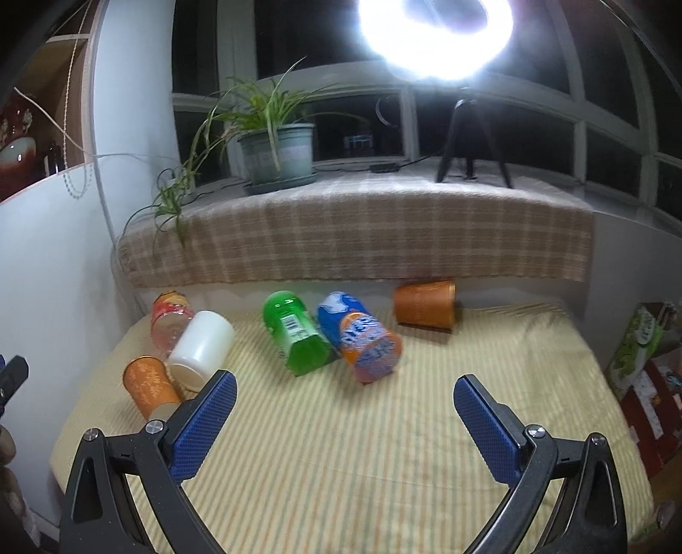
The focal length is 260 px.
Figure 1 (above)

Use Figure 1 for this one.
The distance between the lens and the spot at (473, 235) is 33 cm.
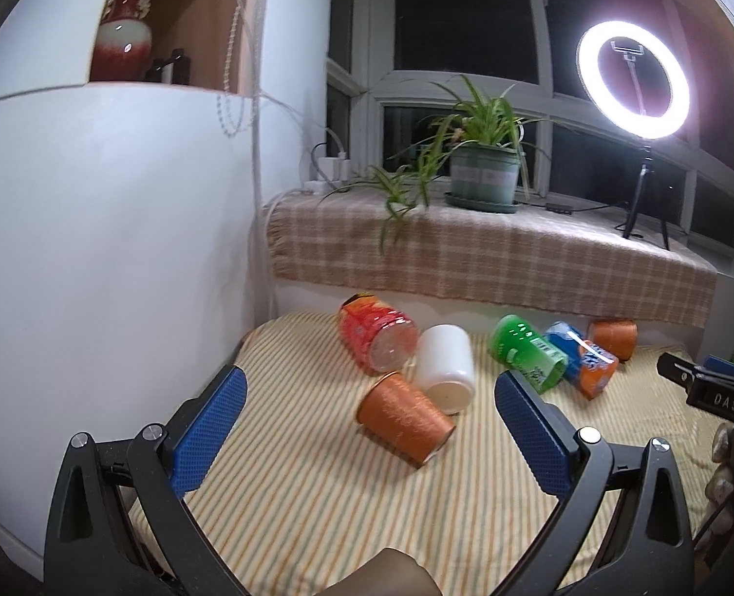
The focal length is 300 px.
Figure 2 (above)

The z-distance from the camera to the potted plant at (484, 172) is 46 cm.
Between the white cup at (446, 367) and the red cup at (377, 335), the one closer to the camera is the white cup.
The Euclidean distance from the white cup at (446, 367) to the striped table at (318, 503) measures 20 cm.
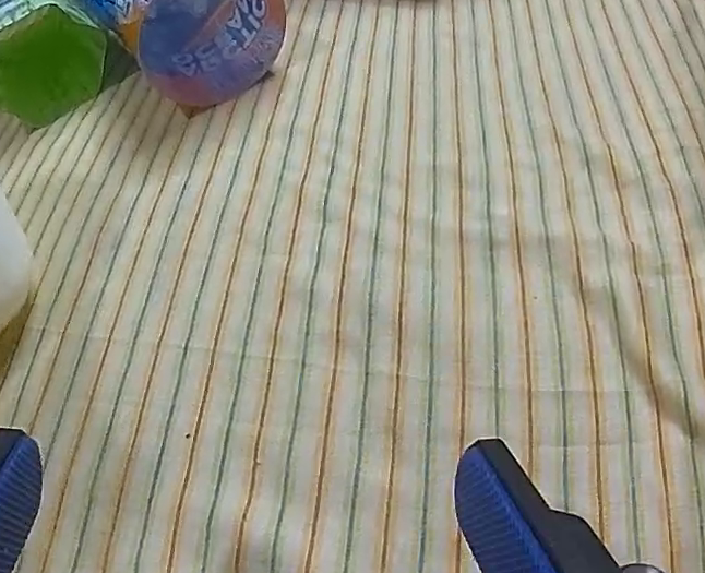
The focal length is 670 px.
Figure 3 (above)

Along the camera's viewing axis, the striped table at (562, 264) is 20 cm out.
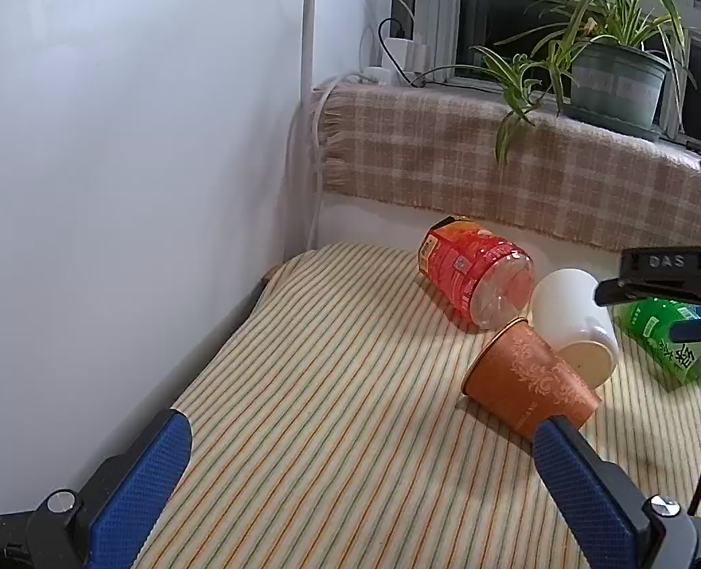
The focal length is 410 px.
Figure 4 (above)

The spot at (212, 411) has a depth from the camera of 28 cm.
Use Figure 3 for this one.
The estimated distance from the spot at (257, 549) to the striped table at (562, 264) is 12 cm.
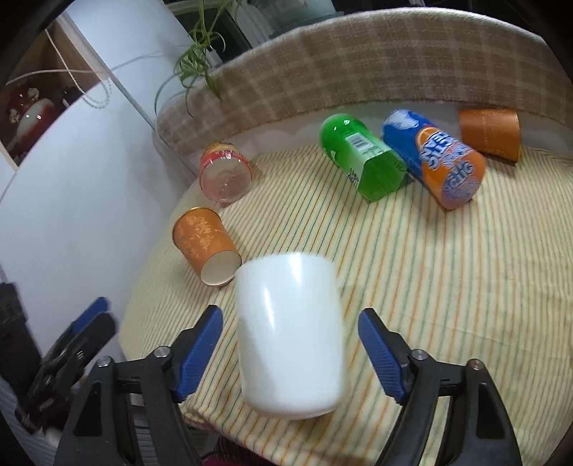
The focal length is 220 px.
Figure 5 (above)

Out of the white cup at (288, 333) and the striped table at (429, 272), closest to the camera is the white cup.
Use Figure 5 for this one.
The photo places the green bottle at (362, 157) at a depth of 19 cm.
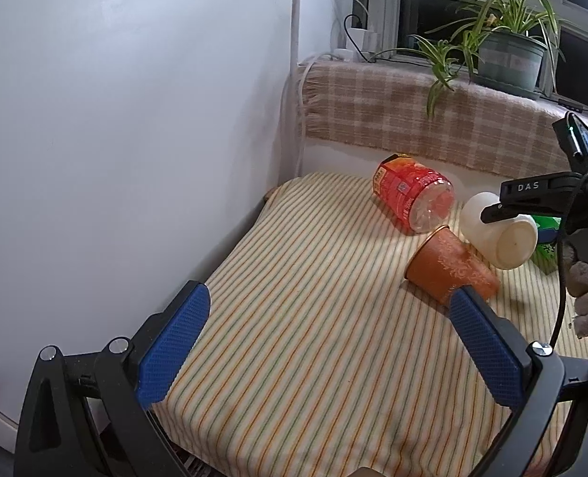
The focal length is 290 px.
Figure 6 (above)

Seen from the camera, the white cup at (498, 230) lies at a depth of 25 cm.
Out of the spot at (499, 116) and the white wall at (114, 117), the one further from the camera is the spot at (499, 116).
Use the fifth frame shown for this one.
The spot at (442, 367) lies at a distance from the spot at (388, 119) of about 25 cm.
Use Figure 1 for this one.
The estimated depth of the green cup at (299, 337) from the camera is 30 cm.
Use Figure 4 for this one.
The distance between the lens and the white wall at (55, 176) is 21 cm.
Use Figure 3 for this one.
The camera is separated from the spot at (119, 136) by 28 cm.
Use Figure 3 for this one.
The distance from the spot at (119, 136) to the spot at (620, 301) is 21 cm.
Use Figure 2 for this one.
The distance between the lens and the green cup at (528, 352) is 36 cm.
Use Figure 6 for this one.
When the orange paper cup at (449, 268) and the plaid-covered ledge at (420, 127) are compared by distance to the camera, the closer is the orange paper cup.
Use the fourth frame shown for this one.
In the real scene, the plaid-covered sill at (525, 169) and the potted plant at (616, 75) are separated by 20 cm, point to point.
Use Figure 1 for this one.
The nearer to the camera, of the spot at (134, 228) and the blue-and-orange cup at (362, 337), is the blue-and-orange cup at (362, 337).
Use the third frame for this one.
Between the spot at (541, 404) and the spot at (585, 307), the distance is 3 cm.
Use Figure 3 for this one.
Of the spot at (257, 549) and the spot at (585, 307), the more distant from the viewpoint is the spot at (585, 307).
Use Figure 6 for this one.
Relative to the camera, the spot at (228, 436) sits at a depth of 18 cm.
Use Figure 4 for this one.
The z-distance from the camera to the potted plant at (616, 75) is 40 cm.
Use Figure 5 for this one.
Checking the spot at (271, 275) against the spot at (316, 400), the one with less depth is the spot at (316, 400).
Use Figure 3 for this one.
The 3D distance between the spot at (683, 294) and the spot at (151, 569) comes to 17 cm.
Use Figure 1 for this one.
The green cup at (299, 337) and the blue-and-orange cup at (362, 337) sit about 8 cm from each other.
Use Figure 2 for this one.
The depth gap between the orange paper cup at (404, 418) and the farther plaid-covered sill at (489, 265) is 17 cm.
